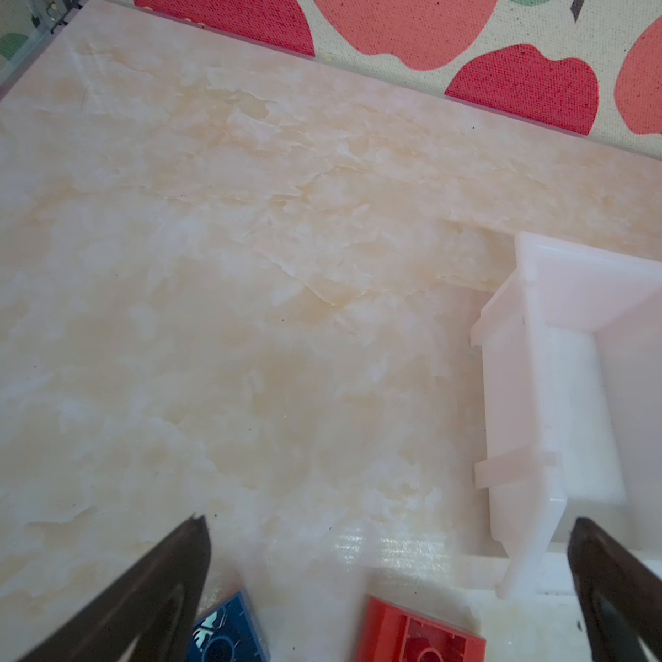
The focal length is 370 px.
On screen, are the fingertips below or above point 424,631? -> above
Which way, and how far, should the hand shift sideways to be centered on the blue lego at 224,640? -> left 7.0 centimetres
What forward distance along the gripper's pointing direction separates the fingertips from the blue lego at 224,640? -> 2.6 centimetres
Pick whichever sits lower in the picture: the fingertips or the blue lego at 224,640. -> the blue lego at 224,640
